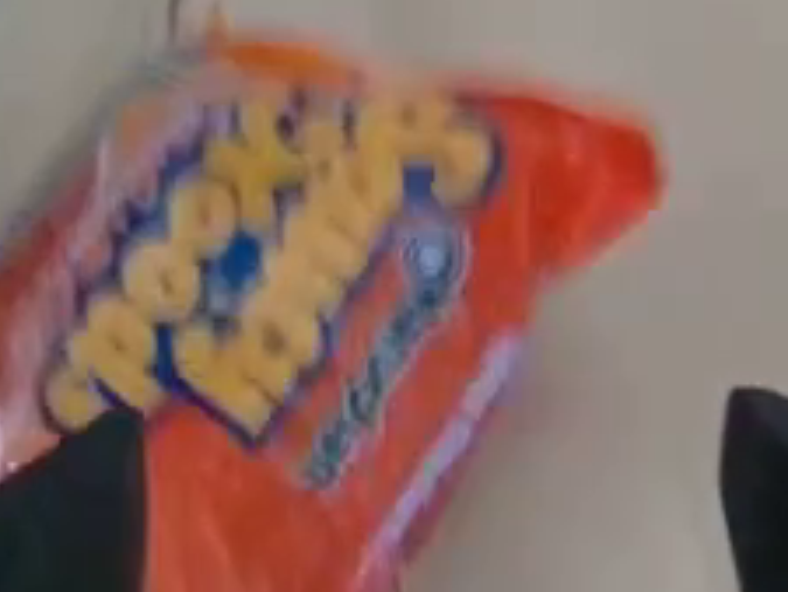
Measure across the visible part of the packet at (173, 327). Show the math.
Actual size ~ 9.0 cm
Opposite edges: (22, 214), (428, 518)
Size in pixels = sqrt((428 - 22)**2 + (518 - 214)**2) = 507 px
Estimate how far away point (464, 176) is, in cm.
18.7
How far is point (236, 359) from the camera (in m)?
0.180
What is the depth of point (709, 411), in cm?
21.6
